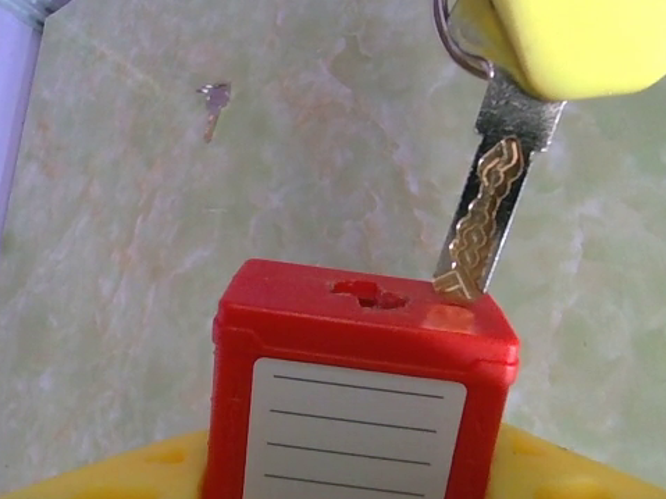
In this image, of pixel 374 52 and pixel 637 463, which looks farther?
pixel 374 52

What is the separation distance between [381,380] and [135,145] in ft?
1.545

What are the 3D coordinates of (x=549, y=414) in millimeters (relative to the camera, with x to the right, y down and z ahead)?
(97, 74, 245)

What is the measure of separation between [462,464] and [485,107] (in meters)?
0.046

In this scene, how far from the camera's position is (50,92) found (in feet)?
2.010

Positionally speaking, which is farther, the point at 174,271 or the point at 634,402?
the point at 174,271

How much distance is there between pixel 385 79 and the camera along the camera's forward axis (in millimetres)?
357

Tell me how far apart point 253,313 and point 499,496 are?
0.124 feet

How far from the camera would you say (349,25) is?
0.391 metres

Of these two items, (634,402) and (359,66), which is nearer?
(634,402)

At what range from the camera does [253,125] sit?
1.350 feet

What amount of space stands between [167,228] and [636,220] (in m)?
0.323

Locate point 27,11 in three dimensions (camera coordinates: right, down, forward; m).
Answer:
(-0.394, -0.307, 0.695)

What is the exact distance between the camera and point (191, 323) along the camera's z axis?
38.2 centimetres

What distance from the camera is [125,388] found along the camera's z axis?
0.397 meters

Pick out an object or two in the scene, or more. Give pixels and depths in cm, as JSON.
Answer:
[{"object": "keyhole", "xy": [364, 292], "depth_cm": 7.8}, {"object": "key", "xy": [491, 193], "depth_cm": 7.2}, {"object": "red padlock", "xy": [356, 444], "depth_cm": 7.1}]

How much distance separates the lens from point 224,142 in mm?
423

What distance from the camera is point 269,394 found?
0.228 feet
